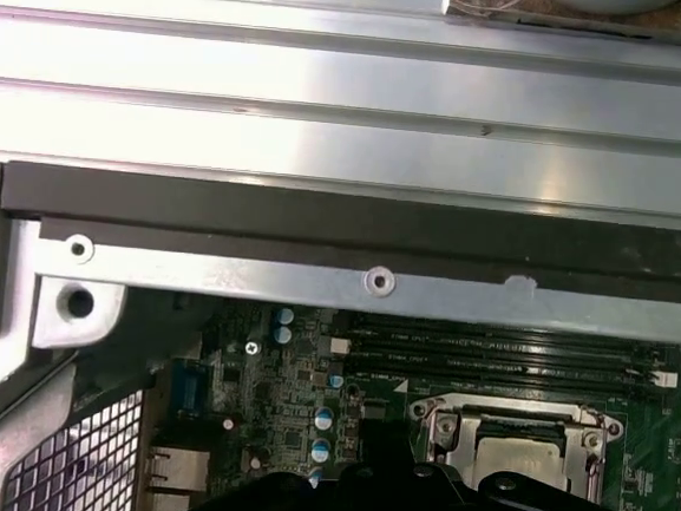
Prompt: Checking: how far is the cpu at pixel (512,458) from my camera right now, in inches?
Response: 8.3 inches.

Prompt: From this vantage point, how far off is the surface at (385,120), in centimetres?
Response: 25.4 centimetres.

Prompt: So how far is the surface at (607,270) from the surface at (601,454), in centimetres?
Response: 18.4 centimetres.

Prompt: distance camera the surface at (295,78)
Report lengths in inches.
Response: 9.9 inches.

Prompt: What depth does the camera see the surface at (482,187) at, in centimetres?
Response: 25.2 centimetres.

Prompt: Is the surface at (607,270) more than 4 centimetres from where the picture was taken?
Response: Yes.

